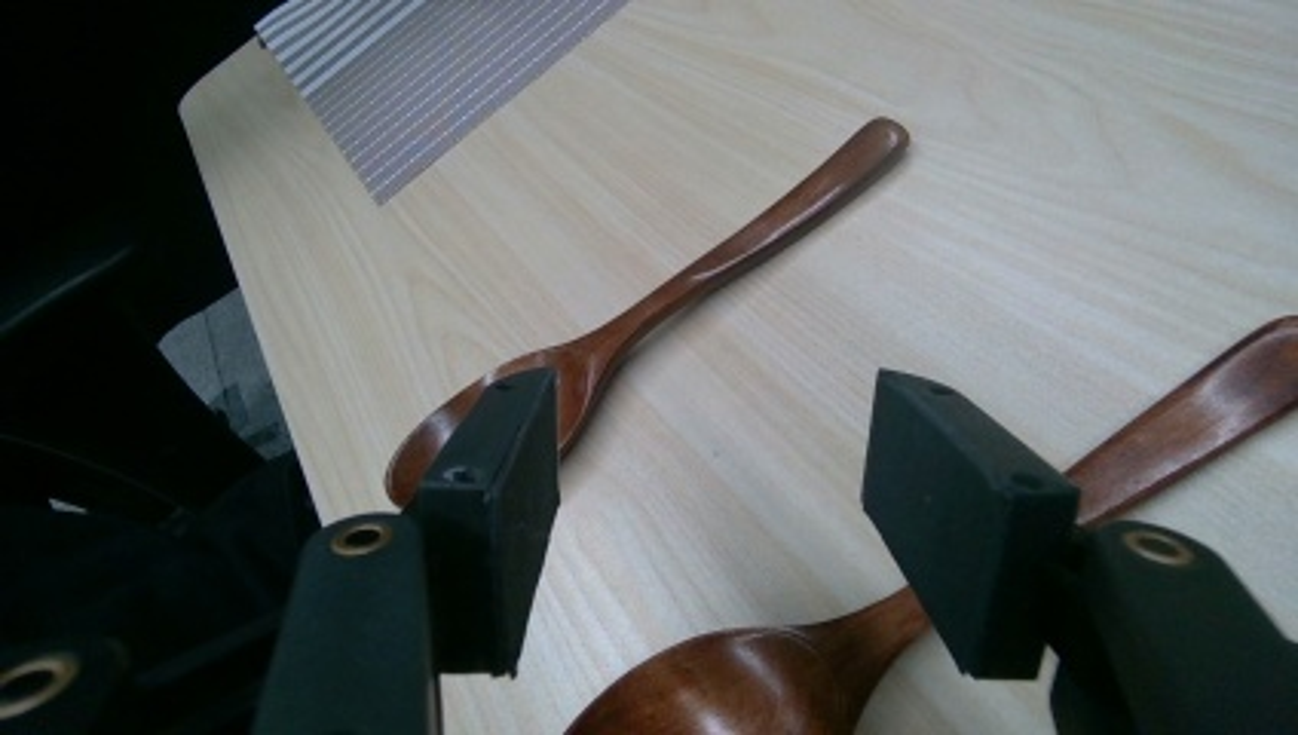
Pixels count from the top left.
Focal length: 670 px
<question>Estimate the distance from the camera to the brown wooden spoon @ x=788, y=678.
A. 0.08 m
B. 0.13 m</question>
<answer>B</answer>
